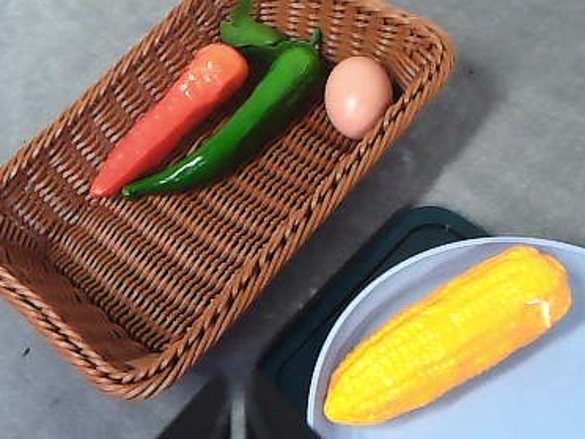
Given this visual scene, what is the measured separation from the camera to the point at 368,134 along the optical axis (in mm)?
404

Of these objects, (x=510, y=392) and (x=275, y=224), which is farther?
(x=275, y=224)

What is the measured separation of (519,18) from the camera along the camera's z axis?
1.675 feet

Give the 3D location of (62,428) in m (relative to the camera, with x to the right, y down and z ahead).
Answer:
(-0.135, 0.123, 0.407)

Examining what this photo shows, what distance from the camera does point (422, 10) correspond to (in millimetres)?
531

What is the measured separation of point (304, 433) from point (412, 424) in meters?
0.289

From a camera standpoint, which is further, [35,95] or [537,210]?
[35,95]

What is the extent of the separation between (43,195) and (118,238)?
0.057 metres

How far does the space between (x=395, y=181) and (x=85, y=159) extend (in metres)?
0.204

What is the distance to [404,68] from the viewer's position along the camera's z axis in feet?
1.491

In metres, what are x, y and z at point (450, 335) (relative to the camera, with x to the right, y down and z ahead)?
(0.075, 0.056, 0.346)

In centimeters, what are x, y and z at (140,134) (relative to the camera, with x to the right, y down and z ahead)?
(-10.0, -5.6, 46.3)

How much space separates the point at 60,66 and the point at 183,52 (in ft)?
0.471

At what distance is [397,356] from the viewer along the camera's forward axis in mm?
347

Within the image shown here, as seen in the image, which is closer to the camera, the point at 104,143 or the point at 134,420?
the point at 134,420

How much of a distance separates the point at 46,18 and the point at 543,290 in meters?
0.474

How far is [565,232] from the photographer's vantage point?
418 mm

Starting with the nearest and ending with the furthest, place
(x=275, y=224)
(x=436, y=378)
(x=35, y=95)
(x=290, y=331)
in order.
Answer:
(x=436, y=378), (x=290, y=331), (x=275, y=224), (x=35, y=95)

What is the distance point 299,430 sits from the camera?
0.315 ft

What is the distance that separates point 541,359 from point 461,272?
58 millimetres

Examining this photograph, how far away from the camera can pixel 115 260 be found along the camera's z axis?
0.449 metres

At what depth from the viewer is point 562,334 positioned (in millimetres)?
381

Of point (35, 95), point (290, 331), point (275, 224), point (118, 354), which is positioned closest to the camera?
point (118, 354)
